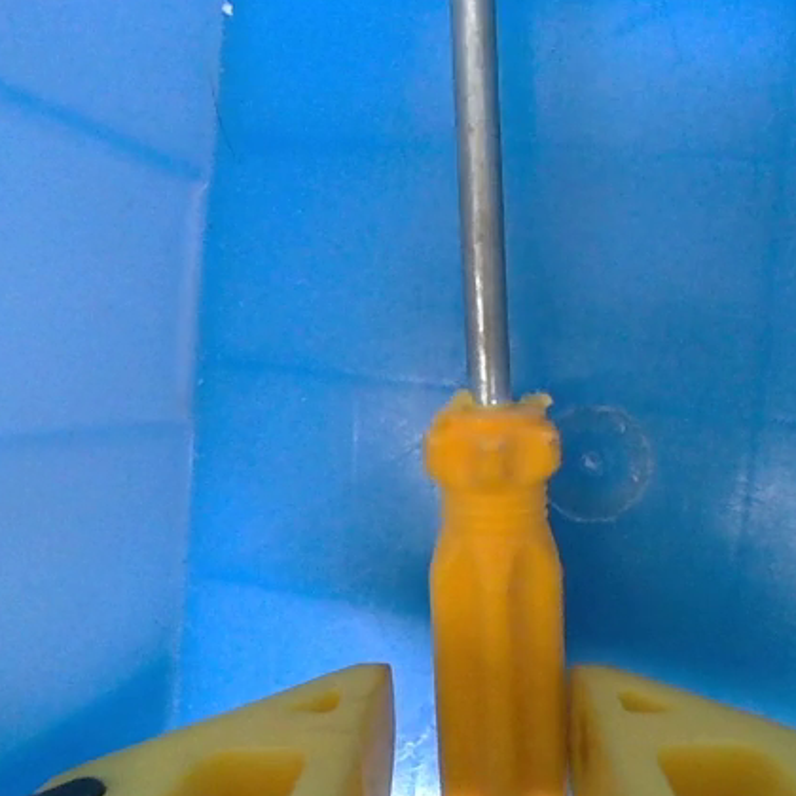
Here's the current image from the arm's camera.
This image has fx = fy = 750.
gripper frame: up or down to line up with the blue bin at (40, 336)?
Up.
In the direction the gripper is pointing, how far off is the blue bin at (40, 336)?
Around 0.015 m.
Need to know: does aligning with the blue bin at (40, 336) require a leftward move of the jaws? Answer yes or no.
Yes.
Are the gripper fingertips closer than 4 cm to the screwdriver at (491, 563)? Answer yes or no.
Yes.
